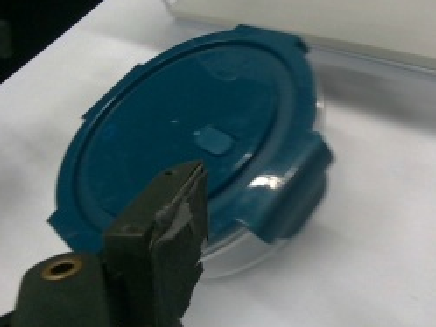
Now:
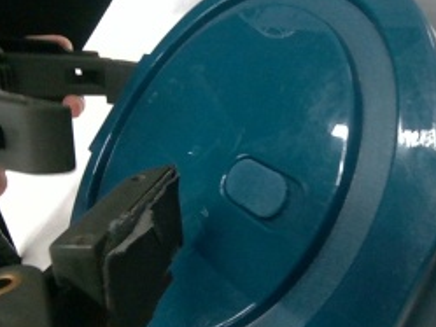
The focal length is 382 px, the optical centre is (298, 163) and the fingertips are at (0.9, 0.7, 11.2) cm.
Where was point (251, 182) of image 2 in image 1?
[211, 138]
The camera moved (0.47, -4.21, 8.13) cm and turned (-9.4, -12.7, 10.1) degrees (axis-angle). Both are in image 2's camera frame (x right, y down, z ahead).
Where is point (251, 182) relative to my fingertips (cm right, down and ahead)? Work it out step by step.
Same point in image 1: (211, 138)
Lens distortion: small
Corrected for the turn = (211, 138) rotated by (9.4, 12.7, -10.1) degrees = (287, 84)
Parallax in y = 84 - 182 = -98 px
Pixels from centre = 84 - 163 = -79 px
Depth = (focal length · move down - pixels from centre · move ahead) / parallax = (382 · (-4.21) - (-79) · 8.13) / (-98) = (-1608.22 - (-642.27)) / (-98) = -965.95 / (-98) = 9.9 cm
Right of the camera = (x - centre x) · depth / focal length = (251 - 298) · 9.9 / 382 = -1.2 cm
Down from the camera = (y - centre y) · depth / focal length = (182 - 163) · 9.9 / 382 = 0.5 cm
Offset = (right, down, depth) - fingertips = (-1.2, 0.5, 9.9) - (0.9, 0.7, 11.2) = (-2.1, -0.2, -1.3) cm
Would the fingertips close on that exact spot? maybe
